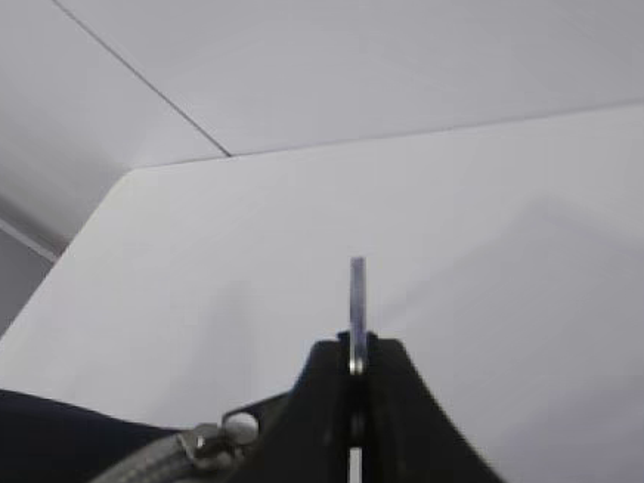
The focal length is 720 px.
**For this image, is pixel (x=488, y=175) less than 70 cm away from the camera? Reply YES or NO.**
YES

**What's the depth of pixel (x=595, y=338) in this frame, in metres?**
Around 0.279 m.

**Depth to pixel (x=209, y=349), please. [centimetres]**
Somewhere near 45.2 cm.

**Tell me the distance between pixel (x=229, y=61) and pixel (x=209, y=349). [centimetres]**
The distance is about 18.5 cm.

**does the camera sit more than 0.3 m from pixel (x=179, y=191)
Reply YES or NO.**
YES

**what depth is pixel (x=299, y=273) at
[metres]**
Approximately 0.438 m.

